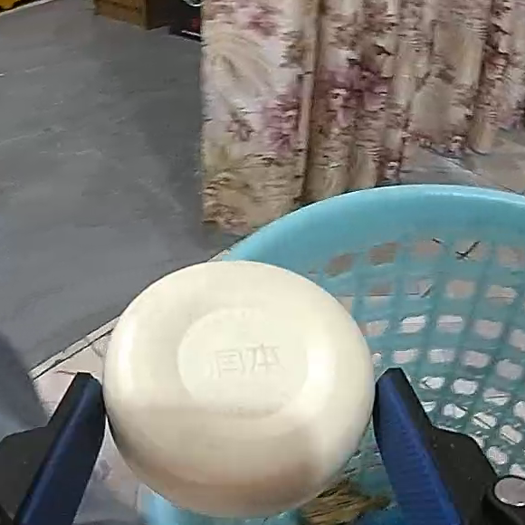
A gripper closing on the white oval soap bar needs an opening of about 2.2 inches.
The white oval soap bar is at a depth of 4.3 inches.
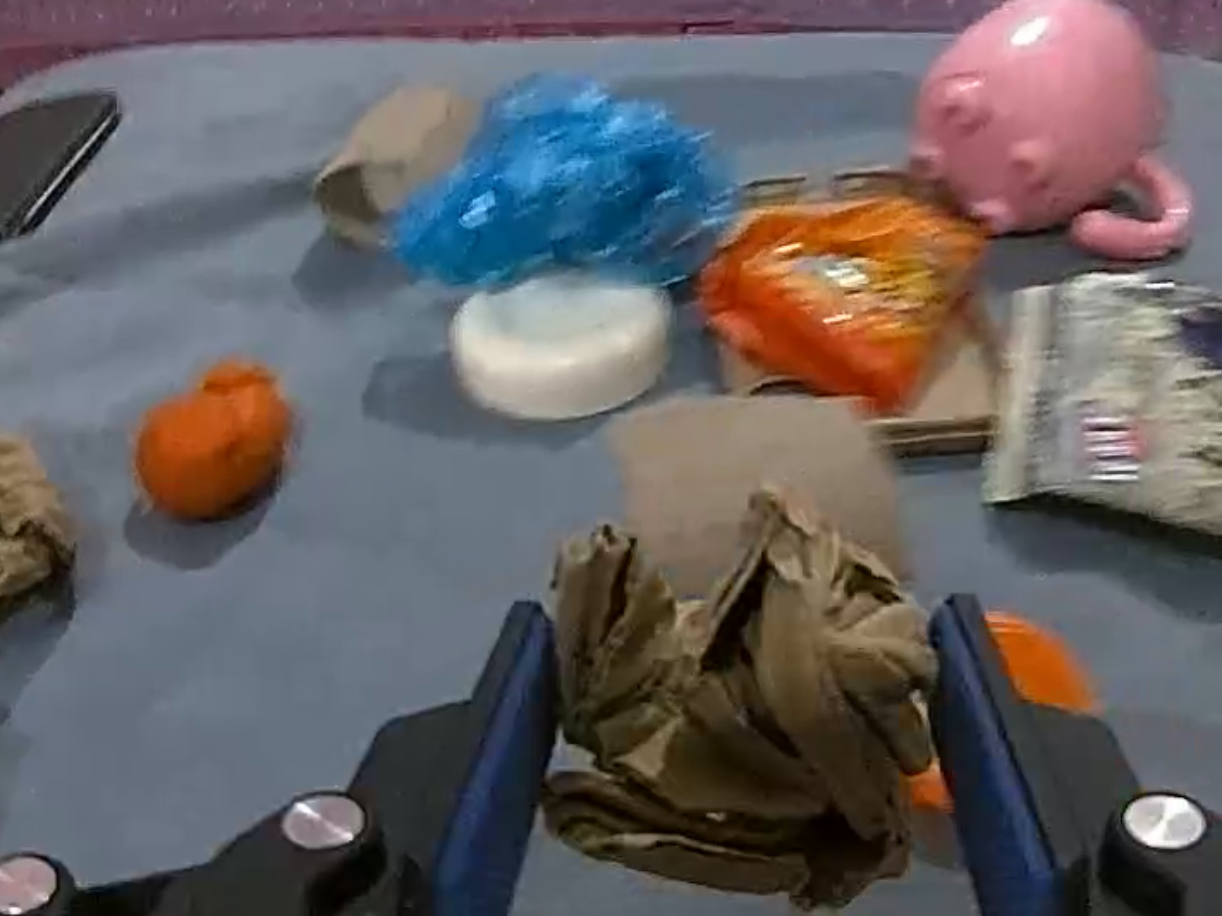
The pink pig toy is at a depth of 12.6 inches.
